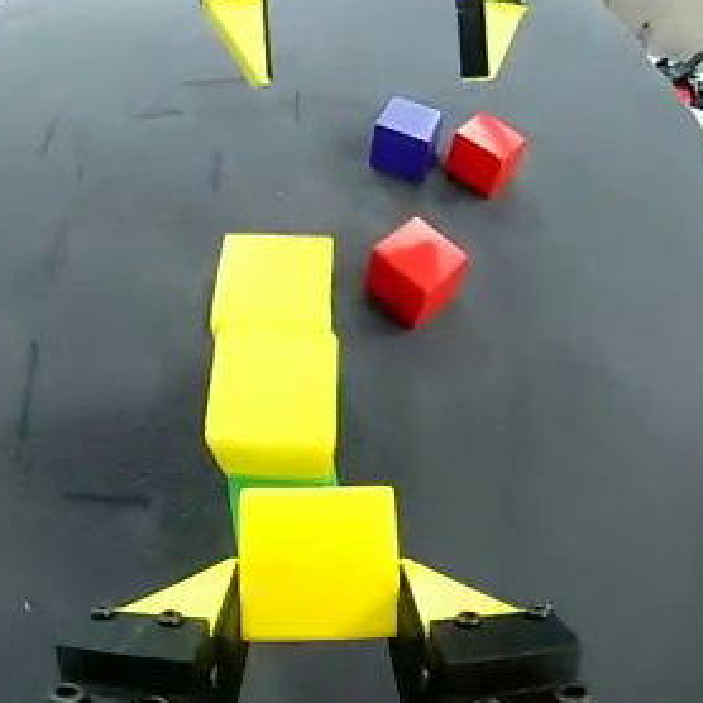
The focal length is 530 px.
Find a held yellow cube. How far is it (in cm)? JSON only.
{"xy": [317, 565], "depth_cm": 9.9}
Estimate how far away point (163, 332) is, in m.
0.233
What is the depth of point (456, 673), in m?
0.065
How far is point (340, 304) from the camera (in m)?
0.241
